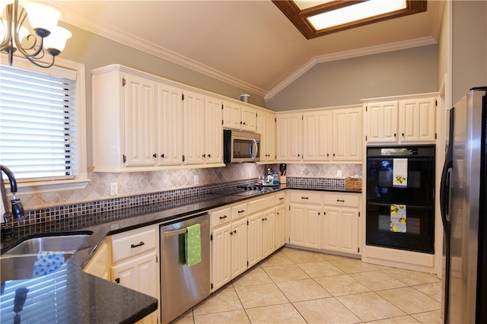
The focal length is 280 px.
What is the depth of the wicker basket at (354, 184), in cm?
433.6
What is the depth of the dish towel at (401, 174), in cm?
374.4
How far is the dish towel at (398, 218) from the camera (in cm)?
375.8
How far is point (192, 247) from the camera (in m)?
2.60
